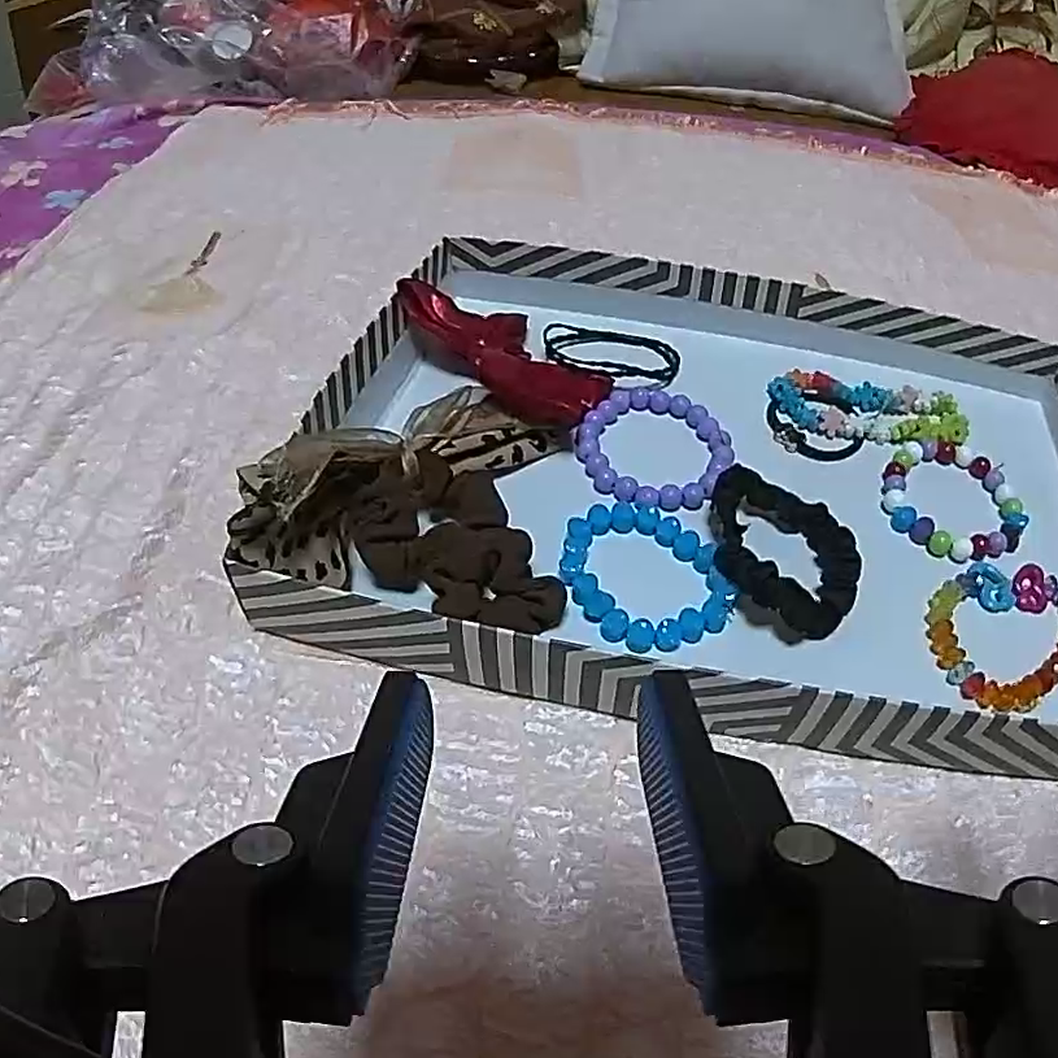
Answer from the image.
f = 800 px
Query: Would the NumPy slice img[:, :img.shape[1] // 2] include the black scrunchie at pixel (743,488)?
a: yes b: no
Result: b
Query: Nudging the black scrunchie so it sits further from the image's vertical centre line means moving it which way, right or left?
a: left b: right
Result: b
